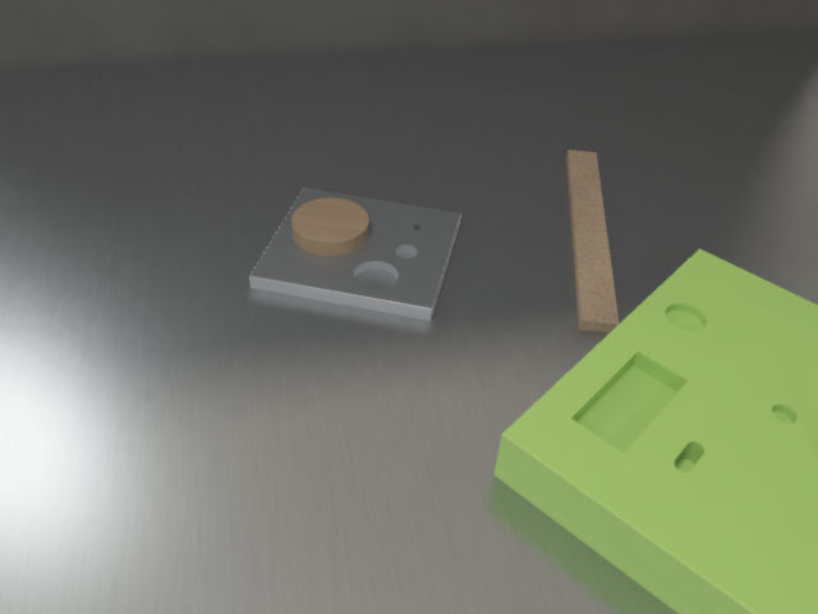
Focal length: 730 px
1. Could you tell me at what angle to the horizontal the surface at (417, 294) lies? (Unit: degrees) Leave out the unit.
0
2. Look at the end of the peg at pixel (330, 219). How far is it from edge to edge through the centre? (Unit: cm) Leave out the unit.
5
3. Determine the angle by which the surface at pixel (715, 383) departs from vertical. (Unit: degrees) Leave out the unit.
90
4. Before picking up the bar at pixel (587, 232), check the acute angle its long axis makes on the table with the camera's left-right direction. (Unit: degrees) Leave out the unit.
83
